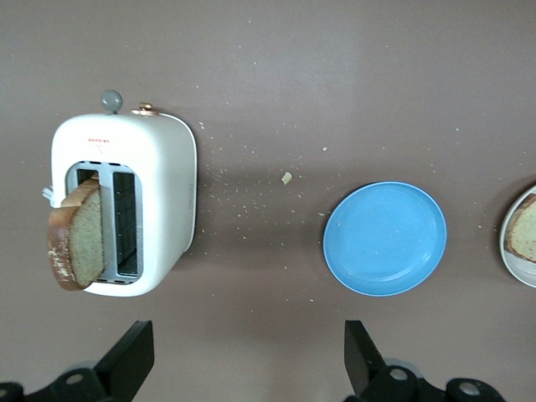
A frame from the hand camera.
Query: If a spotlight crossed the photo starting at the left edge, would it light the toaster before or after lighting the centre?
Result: before
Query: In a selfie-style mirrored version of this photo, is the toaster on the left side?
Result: no
